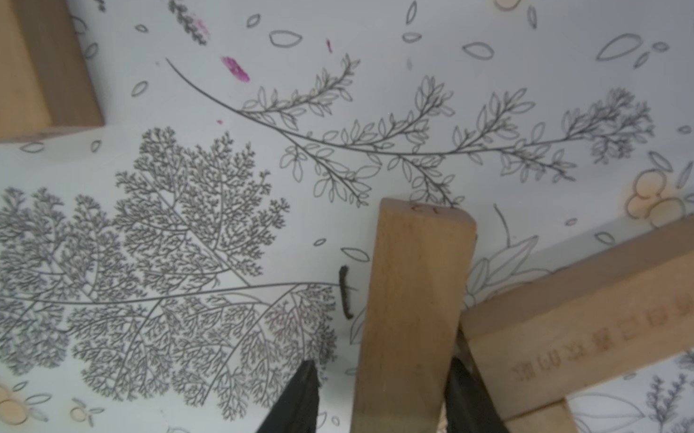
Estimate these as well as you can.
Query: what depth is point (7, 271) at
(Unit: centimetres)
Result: approx. 11.3 centimetres
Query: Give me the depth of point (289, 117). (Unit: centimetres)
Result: approx. 9.0 centimetres
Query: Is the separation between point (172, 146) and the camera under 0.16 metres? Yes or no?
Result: yes
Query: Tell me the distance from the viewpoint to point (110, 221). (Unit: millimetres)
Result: approx. 104 millimetres
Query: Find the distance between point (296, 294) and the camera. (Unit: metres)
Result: approx. 0.103 metres
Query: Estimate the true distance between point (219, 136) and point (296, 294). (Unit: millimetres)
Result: approx. 50 millimetres
